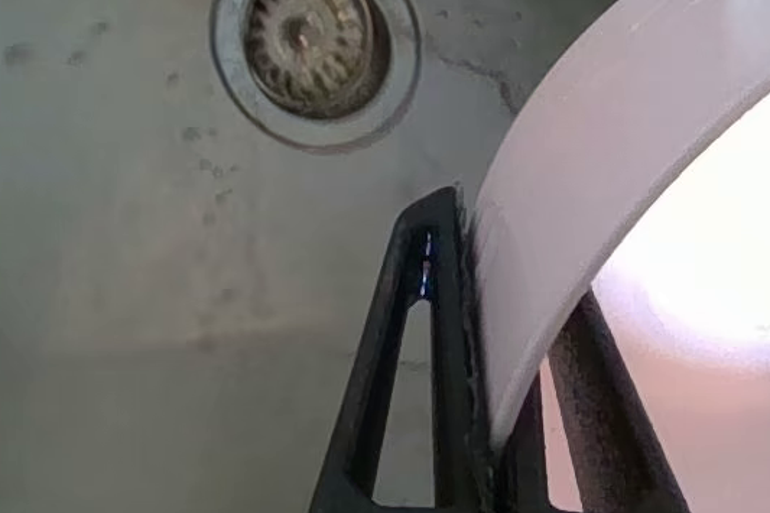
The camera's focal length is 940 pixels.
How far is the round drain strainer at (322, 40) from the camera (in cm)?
54.0
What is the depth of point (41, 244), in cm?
45.1
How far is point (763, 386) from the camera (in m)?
0.179
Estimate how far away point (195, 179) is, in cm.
48.4
